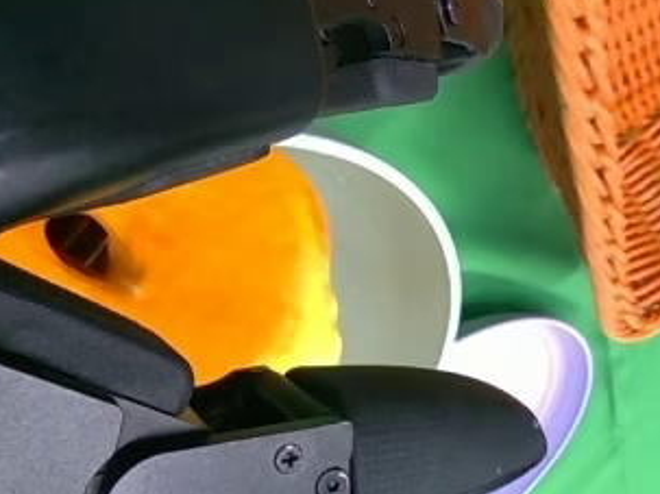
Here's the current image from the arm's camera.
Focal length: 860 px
Check which of the spot at (421,51) and the spot at (118,90) is farther from the camera.
(A) the spot at (118,90)
(B) the spot at (421,51)

(B) the spot at (421,51)

Checking: how far is the spot at (59,462) from my camera right now?
(A) 18.2 cm
(B) 10.3 cm

(B) 10.3 cm

Using depth, how far is the spot at (125,140) from the spot at (96,327)?
(A) 3.6 cm
(B) 1.6 cm
(C) 7.8 cm

(A) 3.6 cm

